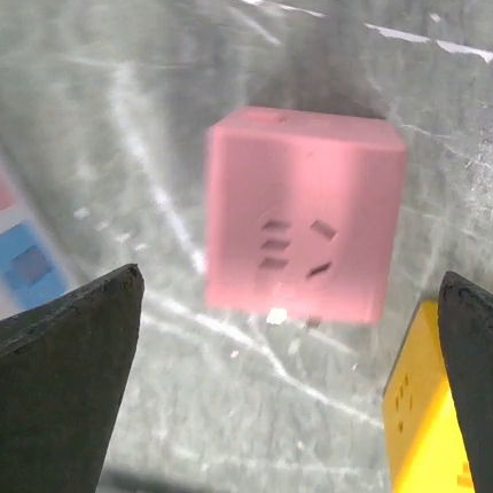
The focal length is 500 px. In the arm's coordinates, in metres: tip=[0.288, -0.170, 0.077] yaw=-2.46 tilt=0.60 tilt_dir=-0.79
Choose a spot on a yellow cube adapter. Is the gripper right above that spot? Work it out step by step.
Yellow cube adapter: pixel (424, 441)
Where the gripper would land: (293, 269)
Gap right in the image ≈ 0.046 m
Gap up in the image ≈ -0.067 m
Image right, in the arm's axes = (cos(yaw), sin(yaw)) = (cos(-2.46), sin(-2.46)) = (-0.777, -0.630)
Image up, in the arm's axes = (-sin(yaw), cos(yaw)) = (0.630, -0.777)
Move = gap right · image right + gap up · image up = 0.046 · (-0.777, -0.630) + (-0.067) · (0.630, -0.777) = (-0.078, 0.023) m
New position = tip + move = (0.288, -0.170) + (-0.078, 0.023) = (0.210, -0.147) m
Distance to move = √((-0.078)² + 0.023²) = 0.081 m
Lined up (within 0.02 m)? 0.081 ≥ 0.02, so no
